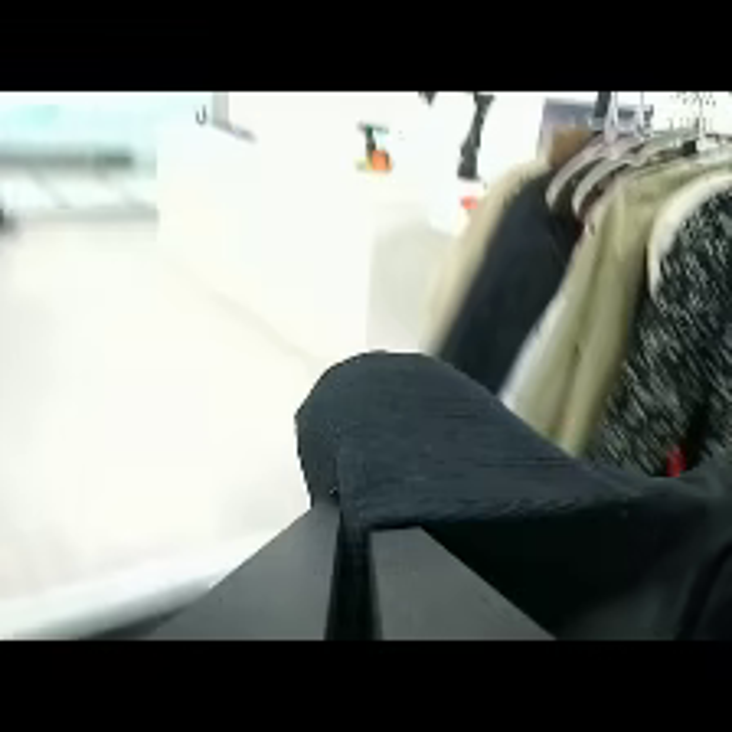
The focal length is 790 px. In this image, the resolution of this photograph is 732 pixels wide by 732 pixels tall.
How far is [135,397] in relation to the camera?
1.52m

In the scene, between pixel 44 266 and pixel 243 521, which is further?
pixel 44 266

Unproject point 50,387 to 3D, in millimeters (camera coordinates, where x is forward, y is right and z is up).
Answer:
(1520, -563, -16)

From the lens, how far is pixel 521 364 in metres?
1.00

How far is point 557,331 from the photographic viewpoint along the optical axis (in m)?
0.95

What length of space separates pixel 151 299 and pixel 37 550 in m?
1.02

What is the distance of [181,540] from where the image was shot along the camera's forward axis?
3.703ft

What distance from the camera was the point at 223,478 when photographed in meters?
1.28

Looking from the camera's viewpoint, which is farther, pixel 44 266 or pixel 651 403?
pixel 44 266

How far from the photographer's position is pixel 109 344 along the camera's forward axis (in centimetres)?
172.3

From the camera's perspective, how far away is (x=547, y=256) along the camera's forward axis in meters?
0.98

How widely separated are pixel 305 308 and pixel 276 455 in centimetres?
58.3

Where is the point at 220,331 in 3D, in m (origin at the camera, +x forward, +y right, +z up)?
(1.851, -0.284, 0.112)

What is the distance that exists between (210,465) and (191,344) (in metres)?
0.51

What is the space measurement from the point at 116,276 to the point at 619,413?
1.57 metres

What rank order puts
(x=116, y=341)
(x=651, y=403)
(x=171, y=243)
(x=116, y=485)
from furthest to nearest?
(x=171, y=243) → (x=116, y=341) → (x=116, y=485) → (x=651, y=403)

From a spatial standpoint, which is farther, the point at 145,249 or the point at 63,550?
the point at 145,249

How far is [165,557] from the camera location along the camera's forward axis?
109.0 cm

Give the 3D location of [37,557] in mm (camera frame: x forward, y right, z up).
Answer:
(1068, -413, -243)

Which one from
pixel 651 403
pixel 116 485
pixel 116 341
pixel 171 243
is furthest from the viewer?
pixel 171 243

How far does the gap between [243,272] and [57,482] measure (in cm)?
96.5

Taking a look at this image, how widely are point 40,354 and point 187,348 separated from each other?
1.007 feet

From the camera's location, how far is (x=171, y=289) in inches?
81.88
